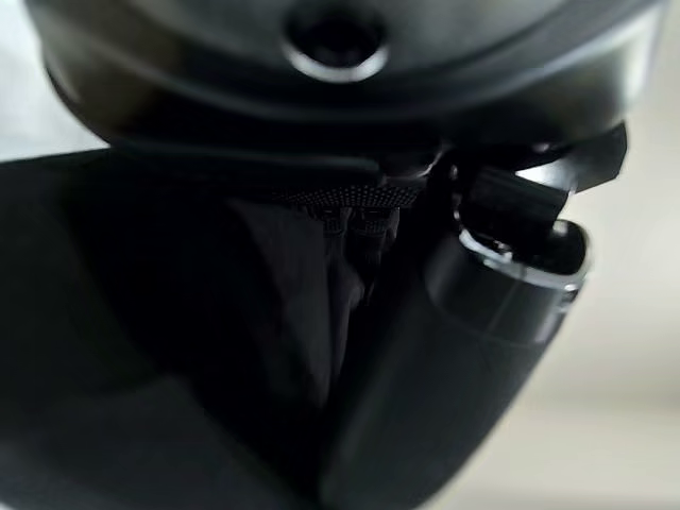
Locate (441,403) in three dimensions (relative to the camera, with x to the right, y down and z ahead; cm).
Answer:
(1.7, 2.7, 6.4)

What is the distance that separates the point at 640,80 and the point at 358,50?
42 millimetres

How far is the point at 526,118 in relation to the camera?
0.166ft

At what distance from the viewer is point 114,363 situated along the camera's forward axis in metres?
0.054

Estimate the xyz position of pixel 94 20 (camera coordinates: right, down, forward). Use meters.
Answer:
(-0.034, -0.032, 0.042)

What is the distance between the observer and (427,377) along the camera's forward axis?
6.2 centimetres

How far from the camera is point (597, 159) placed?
63mm

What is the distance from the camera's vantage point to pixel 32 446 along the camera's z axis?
47mm

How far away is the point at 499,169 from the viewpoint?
2.27 inches

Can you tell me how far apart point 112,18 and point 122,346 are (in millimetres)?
48

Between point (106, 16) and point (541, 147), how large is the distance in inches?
2.65

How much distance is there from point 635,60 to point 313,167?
0.164ft

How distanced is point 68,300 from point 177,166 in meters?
0.029

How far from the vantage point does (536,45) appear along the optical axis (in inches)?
1.61

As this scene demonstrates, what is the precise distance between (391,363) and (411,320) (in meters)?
0.011

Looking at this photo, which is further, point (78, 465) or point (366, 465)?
point (366, 465)

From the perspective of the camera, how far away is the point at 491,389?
62 millimetres

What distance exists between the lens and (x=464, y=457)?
0.234ft

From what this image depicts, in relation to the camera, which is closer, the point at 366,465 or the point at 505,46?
the point at 505,46

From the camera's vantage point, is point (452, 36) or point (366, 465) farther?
point (366, 465)

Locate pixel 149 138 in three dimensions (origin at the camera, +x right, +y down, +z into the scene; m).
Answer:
(-0.036, -0.023, 0.057)
